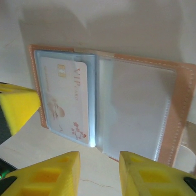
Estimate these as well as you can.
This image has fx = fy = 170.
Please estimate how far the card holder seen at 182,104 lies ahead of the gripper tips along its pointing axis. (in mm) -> Projected onto the approach axis, the distance from the fingertips to the card holder seen at 182,104 comes to 35 mm.
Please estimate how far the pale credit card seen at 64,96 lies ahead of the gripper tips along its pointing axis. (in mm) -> Projected onto the approach axis, the distance from the fingertips to the pale credit card seen at 64,96 comes to 73 mm.
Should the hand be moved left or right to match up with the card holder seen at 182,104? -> With respect to the fingers, the card holder seen at 182,104 is located on the right.
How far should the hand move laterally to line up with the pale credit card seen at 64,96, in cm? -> The side offset from the fingertips to the pale credit card seen at 64,96 works out to 3.3 cm left.
